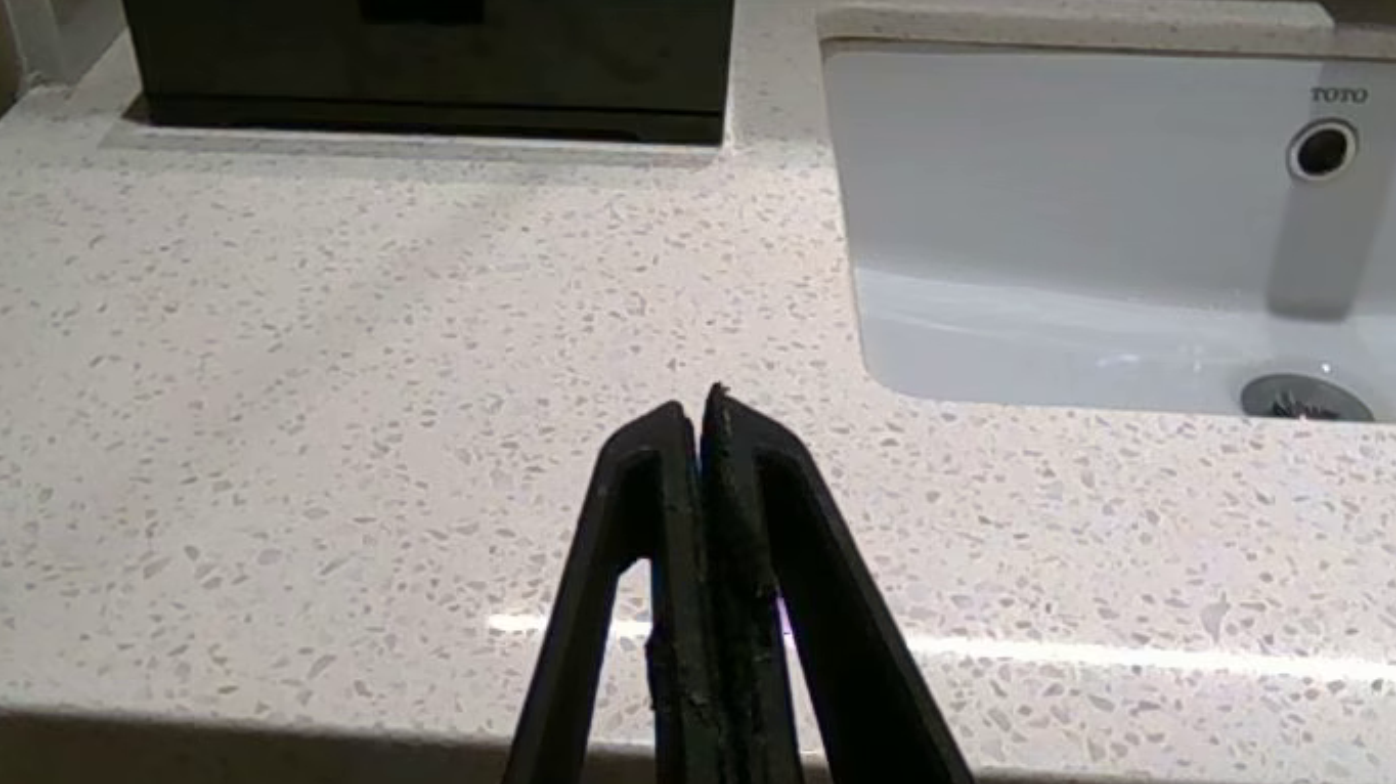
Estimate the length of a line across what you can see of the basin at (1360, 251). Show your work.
True size ≈ 15.0 cm
Opposite edges: (1355, 391), (1369, 62)
Apparent size = √((1369 − 1355)² + (391 − 62)²) = 329 px
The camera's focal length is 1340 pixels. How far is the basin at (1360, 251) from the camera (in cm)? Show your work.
Depth = focal length × true size / apparent size = 1340 × 15.0 / 329 = 61.1 cm
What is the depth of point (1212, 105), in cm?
60.1
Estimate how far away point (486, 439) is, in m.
0.36
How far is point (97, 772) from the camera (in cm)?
29.9
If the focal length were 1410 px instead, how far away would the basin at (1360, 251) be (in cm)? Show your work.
Depth = focal length × true size / apparent size = 1410 × 15.0 / 329 = 64.3 cm
